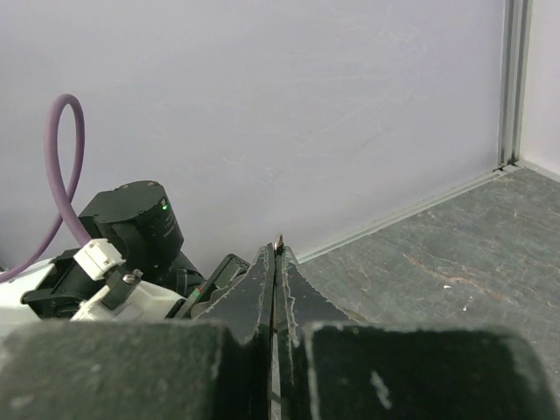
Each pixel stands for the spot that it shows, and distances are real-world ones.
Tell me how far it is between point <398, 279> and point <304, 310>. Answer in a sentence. The vector from point <398, 279> to point <304, 310> has a length of 57.8 centimetres.
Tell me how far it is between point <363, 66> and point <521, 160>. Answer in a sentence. The vector from point <363, 66> to point <521, 160> has a length of 42.8 centimetres.
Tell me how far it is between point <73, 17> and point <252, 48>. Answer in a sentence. The vector from point <73, 17> to point <252, 48> has a length of 24.9 centimetres.
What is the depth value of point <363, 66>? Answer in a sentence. Point <363, 66> sits 65.2 centimetres from the camera.
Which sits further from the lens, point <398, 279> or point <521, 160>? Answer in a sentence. In this photo, of point <521, 160> and point <398, 279>, the more distant one is point <521, 160>.
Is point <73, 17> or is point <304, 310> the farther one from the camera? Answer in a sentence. For point <73, 17> versus point <304, 310>, the deeper object is point <73, 17>.
